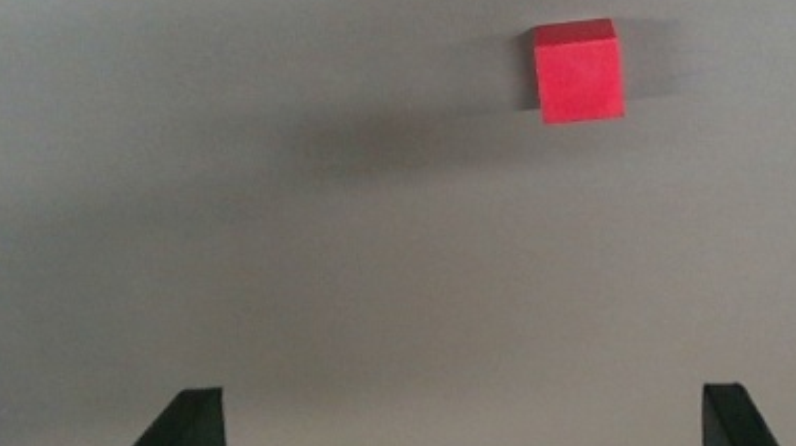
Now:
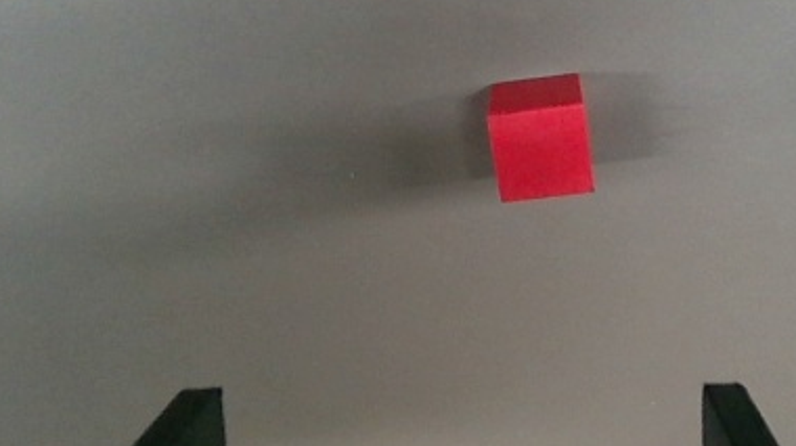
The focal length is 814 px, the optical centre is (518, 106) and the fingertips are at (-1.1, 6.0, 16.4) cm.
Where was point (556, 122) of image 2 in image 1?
[594, 54]
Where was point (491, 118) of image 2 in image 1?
[537, 50]
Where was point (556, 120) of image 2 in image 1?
[593, 52]
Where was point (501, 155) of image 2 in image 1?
[544, 81]
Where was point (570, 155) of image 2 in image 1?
[605, 84]
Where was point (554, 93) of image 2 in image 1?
[591, 31]
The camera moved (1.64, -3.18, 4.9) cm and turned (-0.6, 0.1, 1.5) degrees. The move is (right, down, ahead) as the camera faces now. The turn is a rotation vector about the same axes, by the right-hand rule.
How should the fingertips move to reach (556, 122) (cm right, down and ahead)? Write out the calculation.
Match in image 1: (594, 54)
Lens distortion: small
Corrected for the turn = (594, 54) rotated by (0.6, -0.1, -1.5) degrees = (591, 43)
Disparity in y = 43 - 122 = -79 px
Pixels from centre = 43 - 106 = -63 px
Depth = (focal length × move down - pixels from centre × move ahead) / disparity = (814 × (-3.18) - (-63) × 4.9) / (-79) = (-2588.52 - (-308.7)) / (-79) = -2279.82 / (-79) = 28.9 cm
Right of the camera = (x - centre x) × depth / focal length = (556 - 518) × 28.9 / 814 = 1.3 cm
Down from the camera = (y - centre y) × depth / focal length = (122 - 106) × 28.9 / 814 = 0.6 cm
From the fingertips = (right, down, depth) - fingertips = (1.3, 0.6, 28.9) - (-1.1, 6.0, 16.4) = (2.4, -5.4, 12.5) cm
Is that point where the fingertips would close? no
